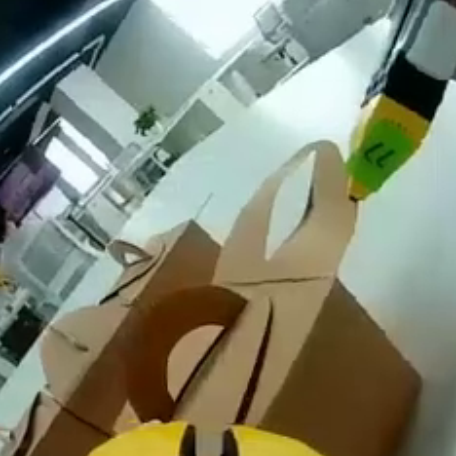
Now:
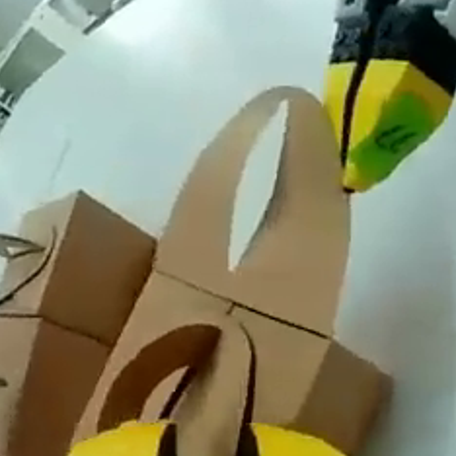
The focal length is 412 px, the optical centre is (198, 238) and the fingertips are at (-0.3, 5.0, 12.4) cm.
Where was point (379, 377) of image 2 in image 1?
[409, 372]
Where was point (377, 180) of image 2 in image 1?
[372, 190]
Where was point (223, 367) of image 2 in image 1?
[246, 325]
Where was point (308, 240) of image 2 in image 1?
[322, 235]
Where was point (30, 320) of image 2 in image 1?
[123, 308]
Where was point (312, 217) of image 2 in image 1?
[327, 220]
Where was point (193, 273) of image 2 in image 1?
[240, 265]
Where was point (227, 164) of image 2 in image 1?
[271, 189]
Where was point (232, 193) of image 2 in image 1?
[271, 206]
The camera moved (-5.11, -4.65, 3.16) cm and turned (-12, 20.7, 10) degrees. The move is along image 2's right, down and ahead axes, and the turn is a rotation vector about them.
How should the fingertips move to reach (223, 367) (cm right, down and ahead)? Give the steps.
In image 1: (246, 325)
Lens distortion: small
Corrected for the turn = (246, 325) rotated by (12, -20.7, -10) degrees = (103, 241)
Disparity in y = 241 - 367 = -126 px
Pixels from centre = 241 - 238 = 3 px
Depth = (focal length * move down - pixels from centre * move ahead) / disparity = (412 * (-4.65) - 3 * 3.16) / (-126) = (-1915.8 - 9.48) / (-126) = -1925.28 / (-126) = 15.3 cm
Right of the camera ~ 0.9 cm
Down from the camera ~ 5.0 cm
Offset = (right, down, depth) - fingertips = (0.9, 5.0, 15.3) - (-0.3, 5.0, 12.4) = (1.2, 0.0, 2.9) cm
Between the fingers? no
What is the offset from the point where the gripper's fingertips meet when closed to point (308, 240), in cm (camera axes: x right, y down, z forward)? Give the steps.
In image 1: (322, 235)
Lens distortion: small
Corrected for the turn = (322, 235) rotated by (12, -20.7, -10) degrees = (161, 140)
Disparity in x = 161 - 308 = -147 px
Pixels from centre = 161 - 198 = -37 px
Depth = (focal length * move right - pixels from centre * move ahead) / disparity = (412 * (-5.11) - (-37) * 3.16) / (-147) = (-2105.32 - (-116.92)) / (-147) = -1988.4 / (-147) = 13.5 cm
Right of the camera = (x - centre x) * depth / focal length = (308 - 198) * 13.5 / 412 = 3.6 cm
Down from the camera = (y - centre y) * depth / focal length = (240 - 238) * 13.5 / 412 = 0.1 cm
Offset = (right, down, depth) - fingertips = (3.6, 0.1, 13.5) - (-0.3, 5.0, 12.4) = (3.9, -4.9, 1.1) cm
Between the fingers? no
